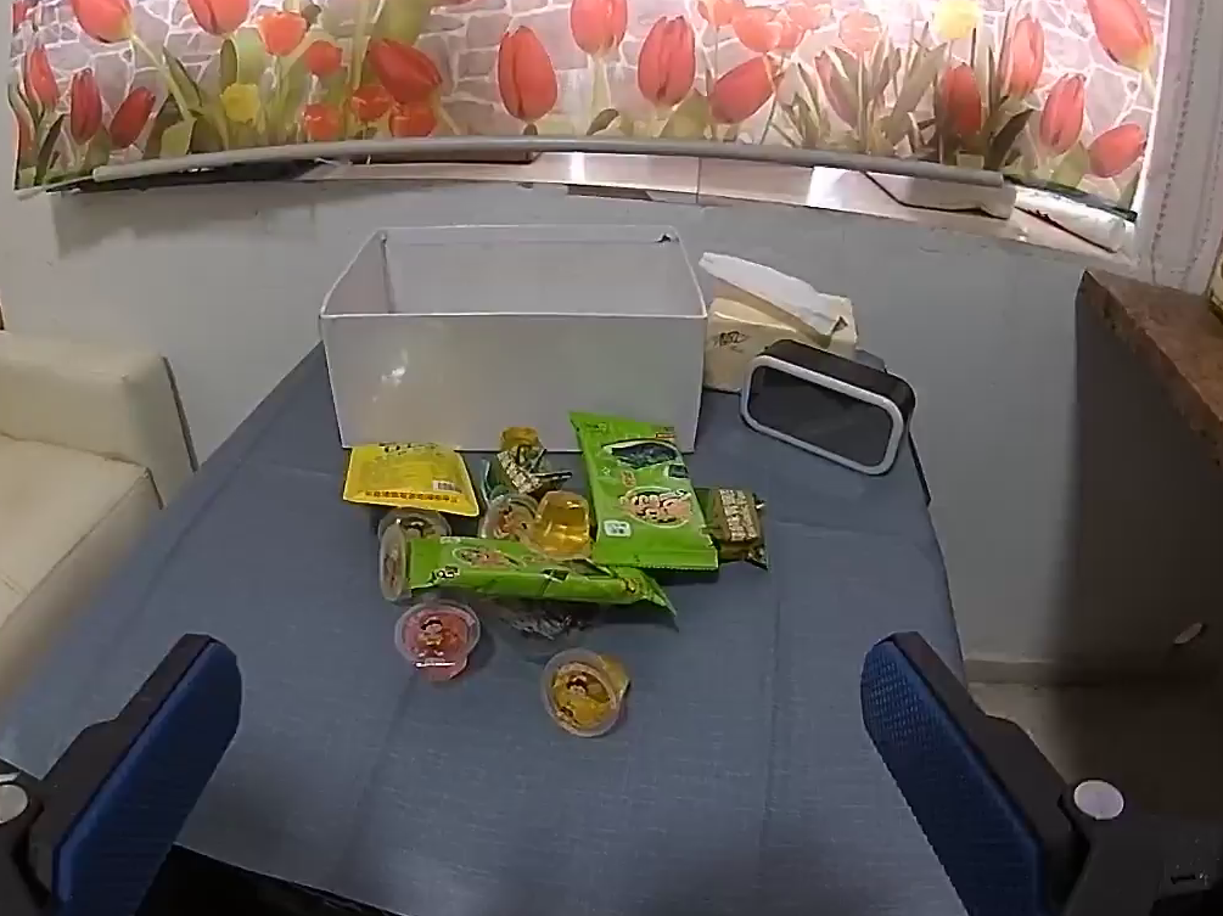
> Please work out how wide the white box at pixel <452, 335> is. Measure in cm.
28.2 cm.
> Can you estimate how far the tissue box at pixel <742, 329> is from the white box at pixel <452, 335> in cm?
25.5 cm.
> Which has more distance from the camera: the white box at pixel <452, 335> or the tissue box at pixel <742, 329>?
The tissue box.
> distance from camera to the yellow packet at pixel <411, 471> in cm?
51.3 cm.
